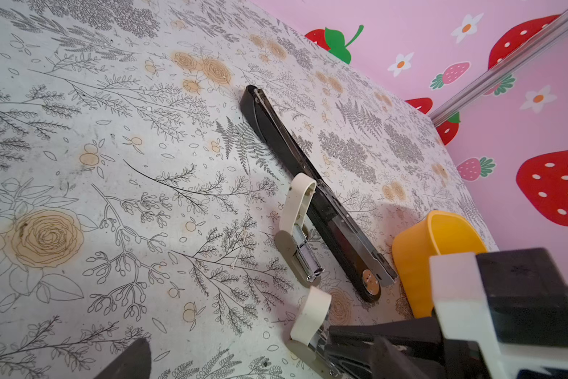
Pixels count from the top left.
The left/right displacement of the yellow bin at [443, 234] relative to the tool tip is 296 millimeters to the right.
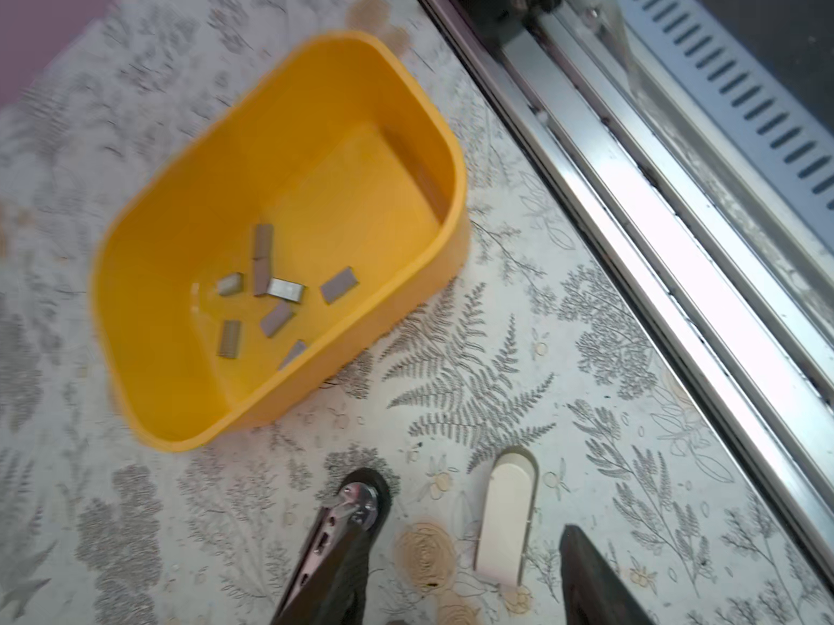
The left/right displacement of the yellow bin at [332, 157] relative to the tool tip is 100 millimeters to the left.
